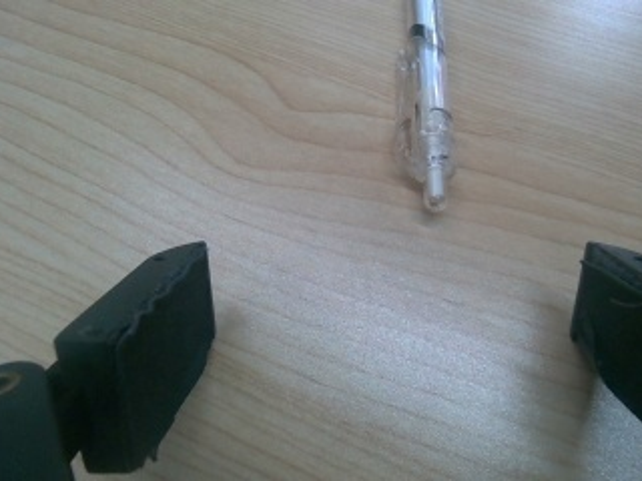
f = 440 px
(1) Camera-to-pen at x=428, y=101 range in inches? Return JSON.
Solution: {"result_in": 5.0}
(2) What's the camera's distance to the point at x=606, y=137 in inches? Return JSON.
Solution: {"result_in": 4.8}
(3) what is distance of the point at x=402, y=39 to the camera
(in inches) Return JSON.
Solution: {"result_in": 5.8}
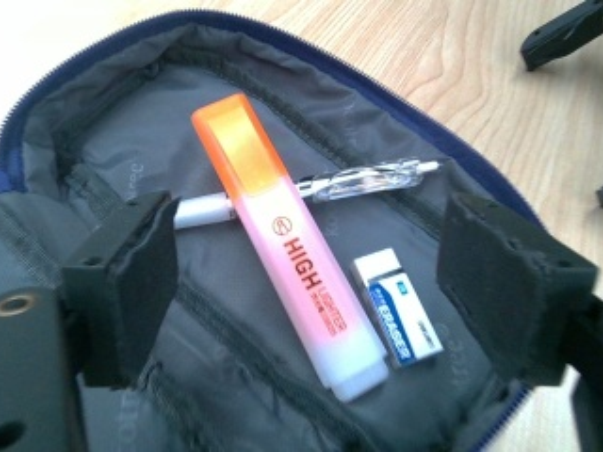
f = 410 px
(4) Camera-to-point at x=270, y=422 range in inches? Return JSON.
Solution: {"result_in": 5.4}
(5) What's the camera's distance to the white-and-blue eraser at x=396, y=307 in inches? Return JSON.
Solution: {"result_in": 6.2}
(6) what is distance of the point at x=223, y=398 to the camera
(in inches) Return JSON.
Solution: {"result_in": 5.4}
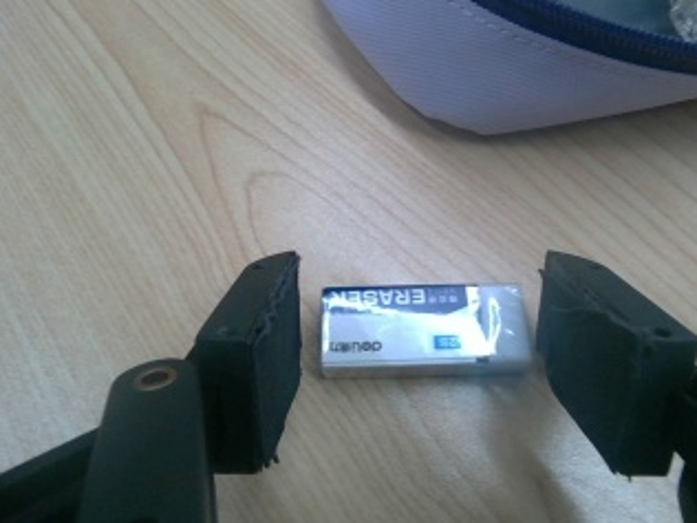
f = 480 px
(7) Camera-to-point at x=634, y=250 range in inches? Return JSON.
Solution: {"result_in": 4.6}
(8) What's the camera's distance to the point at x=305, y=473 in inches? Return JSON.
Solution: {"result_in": 3.8}
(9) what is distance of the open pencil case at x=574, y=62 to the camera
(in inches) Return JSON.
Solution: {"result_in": 4.1}
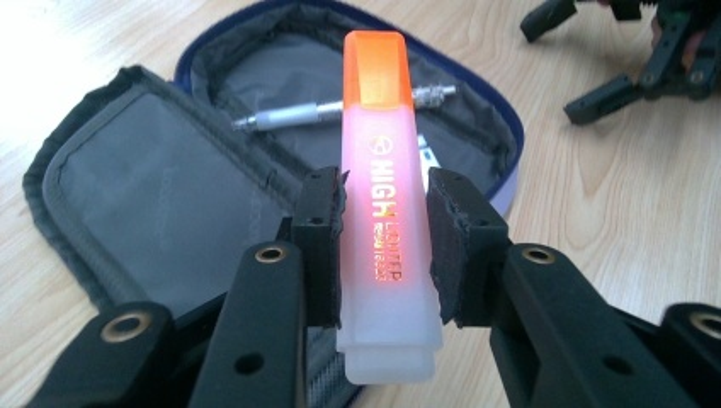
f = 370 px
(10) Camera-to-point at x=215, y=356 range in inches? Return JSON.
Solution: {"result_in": 2.0}
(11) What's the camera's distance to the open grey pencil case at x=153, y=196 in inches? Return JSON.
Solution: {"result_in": 7.5}
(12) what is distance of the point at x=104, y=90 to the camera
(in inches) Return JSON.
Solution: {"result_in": 8.5}
